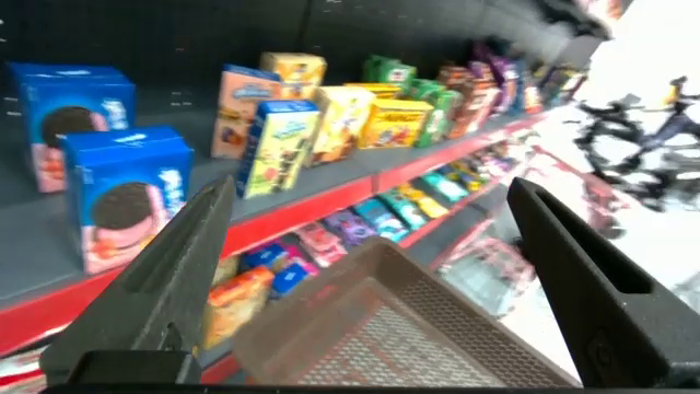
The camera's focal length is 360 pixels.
Query: Compute the depth of the spot at pixel 118,24 in camera coordinates.
Result: 53.3 cm
Query: quick check: the spot at pixel 228,280 or the spot at pixel 348,127 closer to cam?
Result: the spot at pixel 348,127
Query: What depth would a depth sensor at the camera report for the spot at pixel 140,323?
Result: 6.8 cm
Query: I need to know if the spot at pixel 165,49 is closer than 28 cm to the camera.
Result: no
